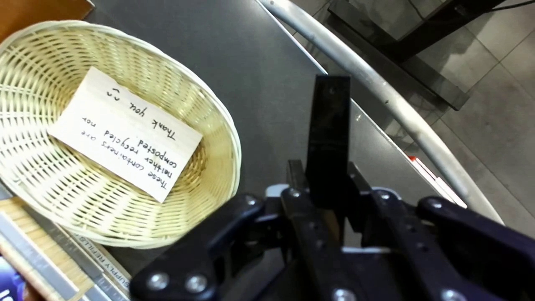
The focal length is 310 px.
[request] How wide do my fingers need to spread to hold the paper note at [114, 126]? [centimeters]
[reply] 7.4 cm
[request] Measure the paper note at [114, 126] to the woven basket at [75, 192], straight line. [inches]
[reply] 2.7 in
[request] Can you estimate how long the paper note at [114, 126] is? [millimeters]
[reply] 124 mm
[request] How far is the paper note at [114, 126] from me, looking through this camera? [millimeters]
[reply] 297 mm
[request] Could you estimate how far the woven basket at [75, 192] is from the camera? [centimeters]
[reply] 27.6 cm
